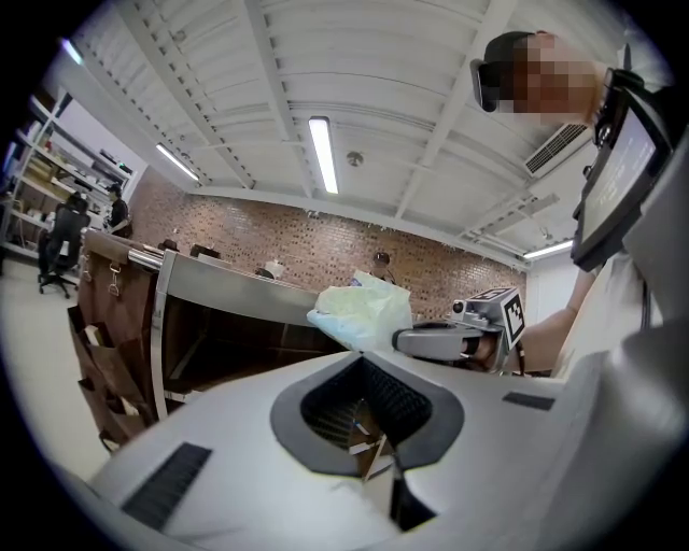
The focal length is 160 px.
Q: What depth would a depth sensor at the camera report for the bag at pixel column 362, row 310? It may not be in the frame, in which case answer missing.
A: 0.6 ft.
